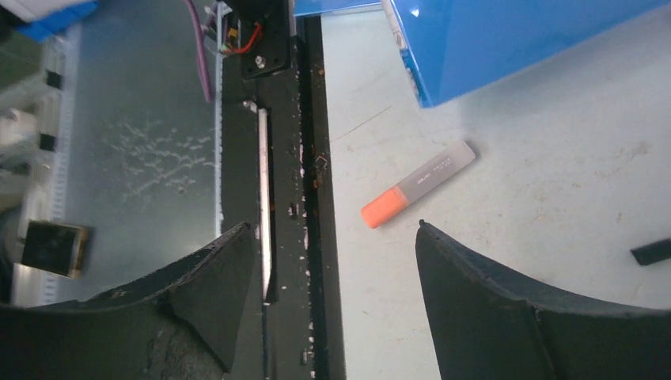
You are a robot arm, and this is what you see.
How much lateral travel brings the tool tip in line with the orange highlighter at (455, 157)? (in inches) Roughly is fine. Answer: Right: 4 inches
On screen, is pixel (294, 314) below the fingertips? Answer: Yes
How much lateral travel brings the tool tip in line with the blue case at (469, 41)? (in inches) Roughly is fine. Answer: Right: 4 inches
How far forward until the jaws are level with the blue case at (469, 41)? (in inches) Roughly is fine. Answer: About 6 inches
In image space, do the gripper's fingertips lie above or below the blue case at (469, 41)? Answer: Below
